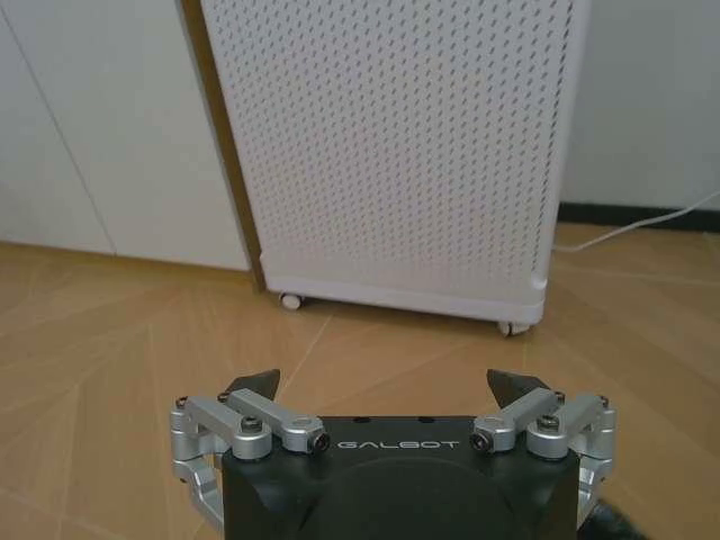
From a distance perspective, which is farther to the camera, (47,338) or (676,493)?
(47,338)

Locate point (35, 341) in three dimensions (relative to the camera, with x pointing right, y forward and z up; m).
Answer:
(-0.740, 0.997, -0.150)

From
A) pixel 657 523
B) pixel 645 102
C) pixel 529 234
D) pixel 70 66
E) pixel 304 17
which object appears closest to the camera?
pixel 657 523

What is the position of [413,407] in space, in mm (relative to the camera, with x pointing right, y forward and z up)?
(89, 747, -224)

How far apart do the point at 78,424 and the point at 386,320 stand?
607 mm

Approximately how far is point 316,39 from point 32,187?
0.910m

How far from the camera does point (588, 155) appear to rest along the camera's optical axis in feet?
3.620

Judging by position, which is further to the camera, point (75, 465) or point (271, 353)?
point (271, 353)

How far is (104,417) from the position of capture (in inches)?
31.22

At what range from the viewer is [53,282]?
3.965ft

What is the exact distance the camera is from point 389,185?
2.439 feet

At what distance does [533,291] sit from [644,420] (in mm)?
257

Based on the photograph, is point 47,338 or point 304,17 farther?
point 47,338

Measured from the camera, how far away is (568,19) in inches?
21.19

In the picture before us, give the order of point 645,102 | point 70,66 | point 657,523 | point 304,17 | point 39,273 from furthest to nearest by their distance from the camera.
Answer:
1. point 39,273
2. point 645,102
3. point 70,66
4. point 304,17
5. point 657,523

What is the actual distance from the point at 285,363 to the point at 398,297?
257 millimetres

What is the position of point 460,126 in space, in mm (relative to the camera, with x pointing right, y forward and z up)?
(147, 651, 220)

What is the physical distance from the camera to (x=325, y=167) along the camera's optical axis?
0.769 m

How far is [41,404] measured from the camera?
83.4 centimetres

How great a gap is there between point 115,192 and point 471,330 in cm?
86.2

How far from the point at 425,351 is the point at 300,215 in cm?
35.5

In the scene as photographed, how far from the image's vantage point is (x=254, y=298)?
1057 mm

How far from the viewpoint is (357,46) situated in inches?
25.17
